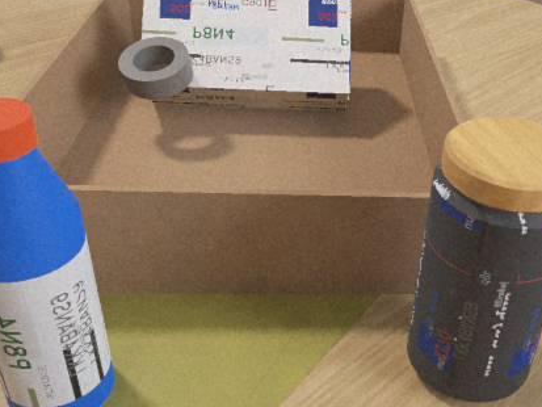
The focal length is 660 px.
- What is the depth value of the box @ x=255, y=42?
- approx. 56.7 cm
- I need to know: is the bottle @ x=26, y=265 nearer the camera than the spot at x=147, y=210 is? Yes or no?
- yes
- Need depth of the spot at x=114, y=76 from the camera.
- approx. 66.9 cm
